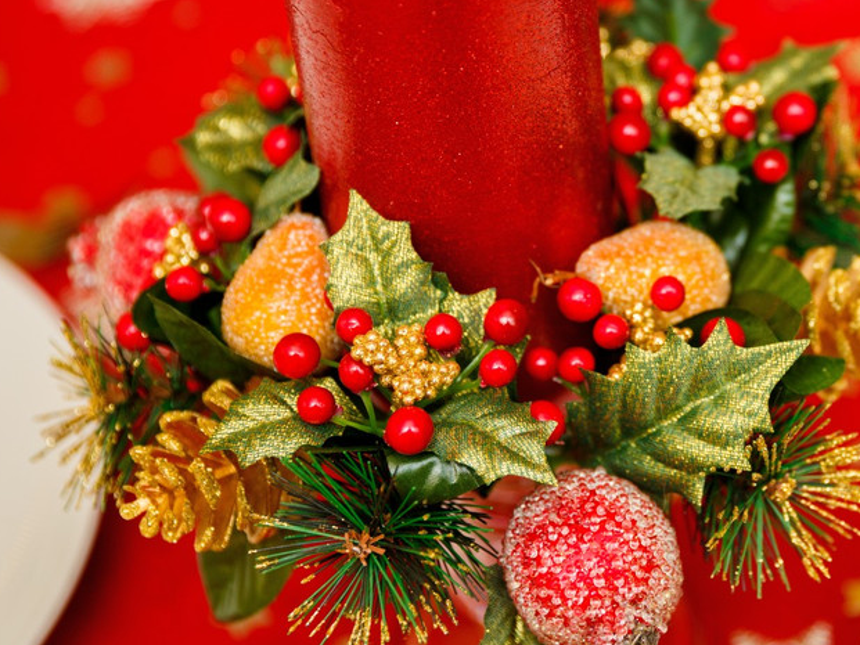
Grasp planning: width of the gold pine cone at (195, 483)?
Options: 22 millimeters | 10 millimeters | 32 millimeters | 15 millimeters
32 millimeters

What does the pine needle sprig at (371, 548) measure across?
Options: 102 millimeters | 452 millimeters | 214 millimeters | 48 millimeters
48 millimeters

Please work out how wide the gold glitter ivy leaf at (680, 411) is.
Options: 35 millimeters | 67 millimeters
35 millimeters

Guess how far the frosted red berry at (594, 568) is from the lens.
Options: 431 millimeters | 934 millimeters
431 millimeters

